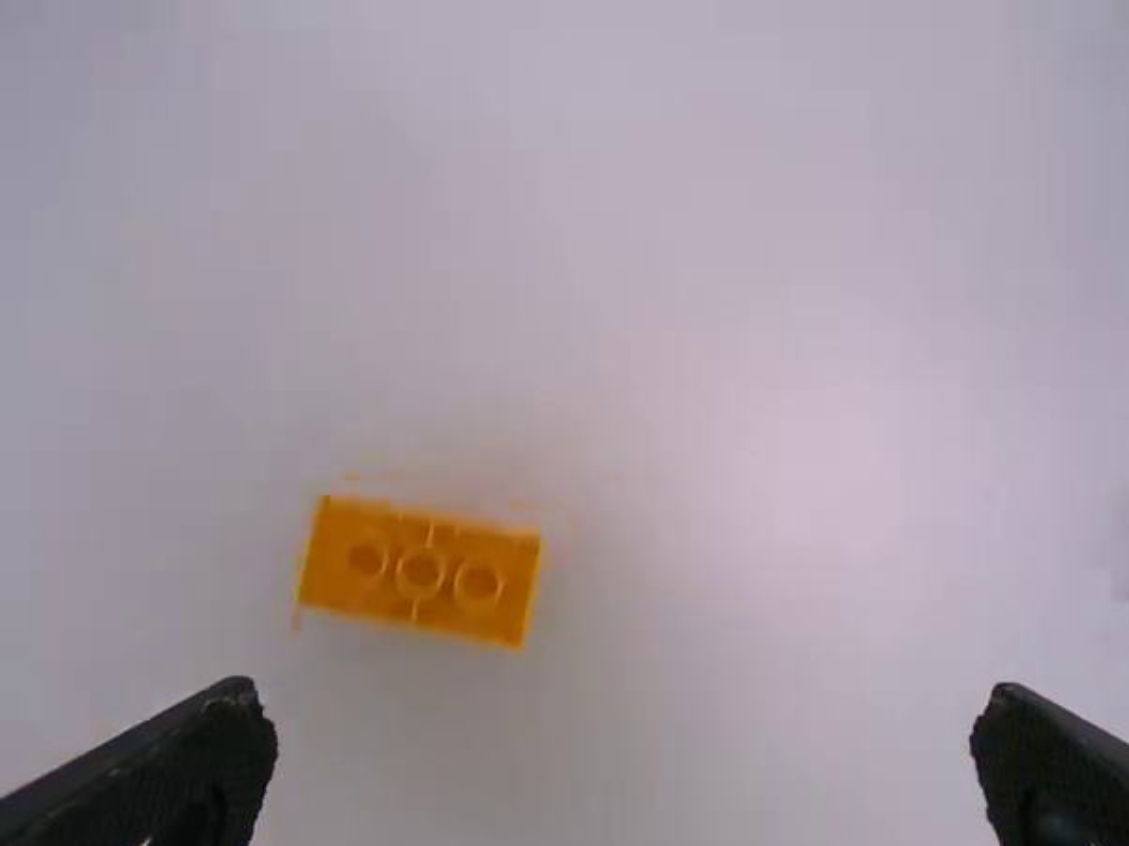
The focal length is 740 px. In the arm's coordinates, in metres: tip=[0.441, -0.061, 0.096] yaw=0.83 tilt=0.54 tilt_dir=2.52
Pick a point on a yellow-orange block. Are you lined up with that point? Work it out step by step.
Yellow-orange block: at (381, 563)
Going straight down, the gripper lands at: (651, 607)
Error right in the picture ≈ -0.072 m
Error up in the picture ≈ 0.015 m
Picture right, in the arm's axes = (cos(yaw), sin(yaw)) = (cos(0.83), sin(0.83)) = (0.675, 0.738)
Picture up, in the arm's axes = (-sin(yaw), cos(yaw)) = (-0.738, 0.675)
Move = error right * picture right + error up * picture up = -0.072 * (0.675, 0.738) + 0.015 * (-0.738, 0.675) = (-0.060, -0.043) m
Goal = tip + move = (0.441, -0.061) + (-0.060, -0.043) = (0.381, -0.104) m
Distance to move = sqrt((-0.060)^2 + (-0.043)^2) = 0.074 m
Lined up (within 0.02 m)? 0.074 >= 0.02, so no
